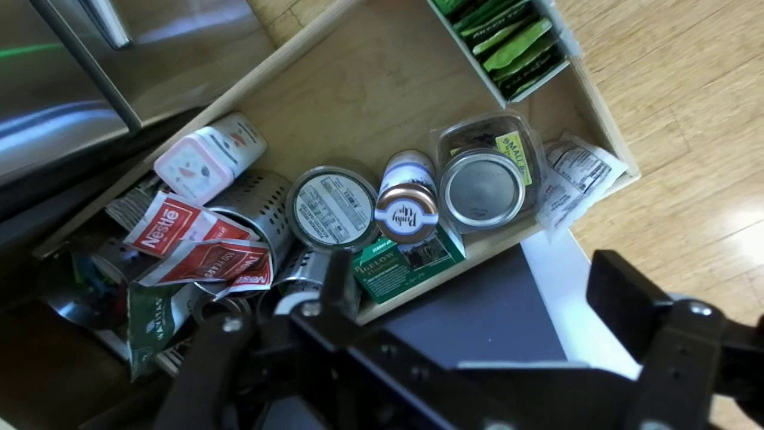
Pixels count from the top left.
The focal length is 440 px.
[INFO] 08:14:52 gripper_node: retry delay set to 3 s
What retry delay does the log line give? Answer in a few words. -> 3 s
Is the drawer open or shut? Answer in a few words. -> It is open.
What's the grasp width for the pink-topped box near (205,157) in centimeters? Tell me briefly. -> Roughly 6.3 centimeters.
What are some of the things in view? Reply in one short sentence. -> There are red Nestlé packets, round lidded containers, a pink-topped box, green packets and perforated metal canisters in a wooden drawer.
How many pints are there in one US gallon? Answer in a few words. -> 8 pints
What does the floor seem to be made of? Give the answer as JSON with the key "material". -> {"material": "wood"}
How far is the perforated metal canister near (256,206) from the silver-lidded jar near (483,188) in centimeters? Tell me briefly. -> About 25.3 centimeters, straight-line.
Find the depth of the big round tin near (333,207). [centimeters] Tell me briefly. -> Estimated at 53.4 centimeters.
